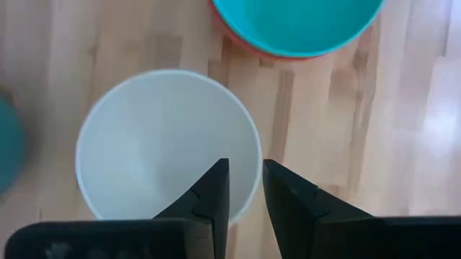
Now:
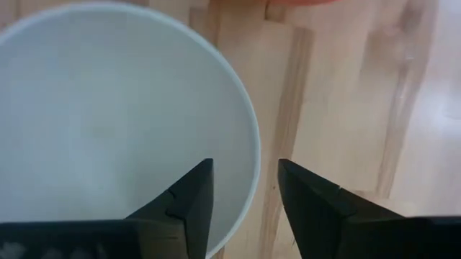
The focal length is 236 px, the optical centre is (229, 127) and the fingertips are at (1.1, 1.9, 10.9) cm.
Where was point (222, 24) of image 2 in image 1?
[230, 71]
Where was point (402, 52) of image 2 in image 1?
[356, 85]
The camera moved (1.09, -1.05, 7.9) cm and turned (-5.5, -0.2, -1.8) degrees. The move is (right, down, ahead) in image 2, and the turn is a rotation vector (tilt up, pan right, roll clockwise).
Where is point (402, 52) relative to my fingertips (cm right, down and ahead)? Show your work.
In image 1: (356, 85)
Lens distortion: small
Corrected for the turn = (356, 85) rotated by (5.5, 0.2, 1.8) degrees = (361, 65)
Shift in x = 361 - 402 = -41 px
Pixels from centre = 361 - 229 = 132 px
Depth = (focal length × move right - pixels from centre × move ahead) / shift = (236 × 1.09 - 132 × 7.9) / (-41) = (257.24 - 1042.8) / (-41) = -785.56 / (-41) = 19.2 cm
Right of the camera ≈ 14.3 cm
Down from the camera ≈ -6.1 cm
Offset = (right, down, depth) - fingertips = (14.3, -6.1, 19.2) - (1.1, 1.9, 10.9) = (13.2, -8.0, 8.3) cm
Between the fingers? no
